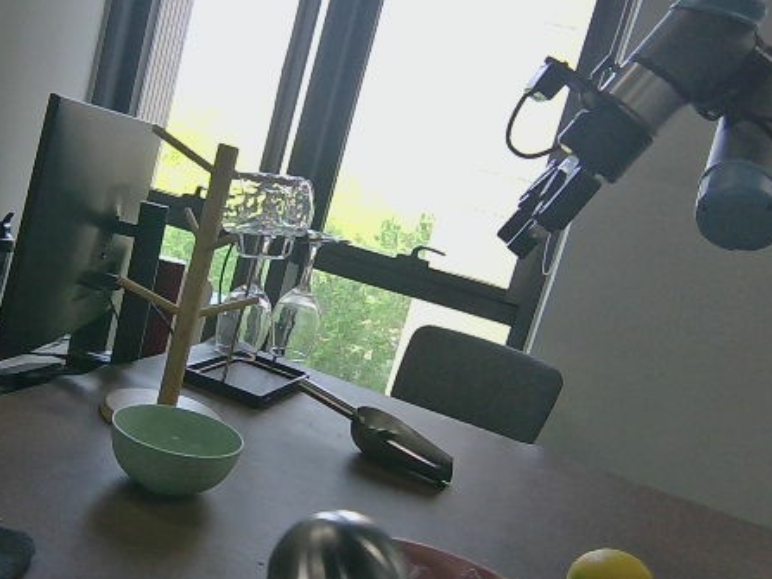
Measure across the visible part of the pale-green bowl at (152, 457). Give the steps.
Actual size ≈ 12.8 cm
Edges: (114, 450), (240, 450)
Size in the image = 240 - 114 = 126 px
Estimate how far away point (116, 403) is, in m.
0.96
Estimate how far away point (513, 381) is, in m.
2.19
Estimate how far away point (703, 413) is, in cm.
216.8
